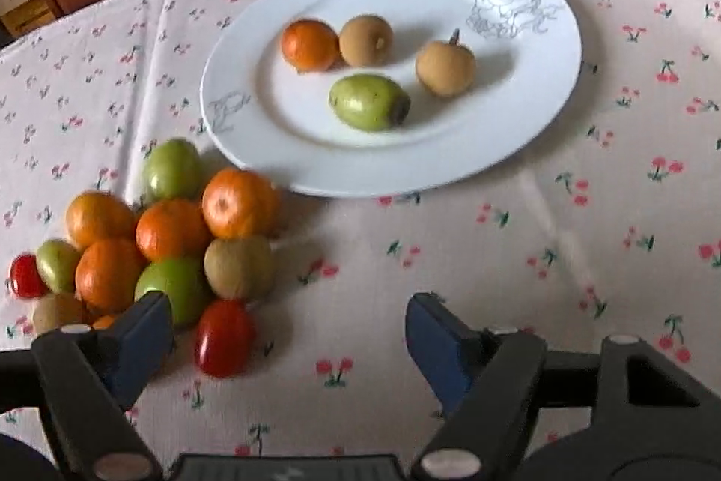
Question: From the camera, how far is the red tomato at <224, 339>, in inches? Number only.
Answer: 7.9

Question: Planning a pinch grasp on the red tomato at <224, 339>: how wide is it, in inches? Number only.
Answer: 0.9

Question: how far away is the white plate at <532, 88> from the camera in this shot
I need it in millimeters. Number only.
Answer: 239

